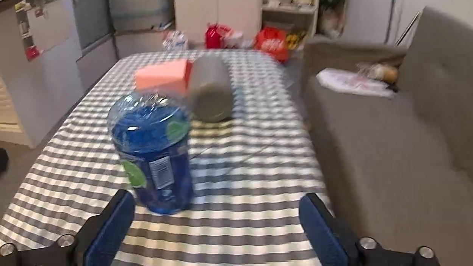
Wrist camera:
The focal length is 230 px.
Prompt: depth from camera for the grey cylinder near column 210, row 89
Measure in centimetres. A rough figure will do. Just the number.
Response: 31

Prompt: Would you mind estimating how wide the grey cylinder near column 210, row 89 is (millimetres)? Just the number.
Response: 61

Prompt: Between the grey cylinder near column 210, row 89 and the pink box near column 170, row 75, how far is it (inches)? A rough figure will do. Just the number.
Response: 3

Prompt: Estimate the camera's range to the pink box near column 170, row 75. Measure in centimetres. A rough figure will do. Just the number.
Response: 36

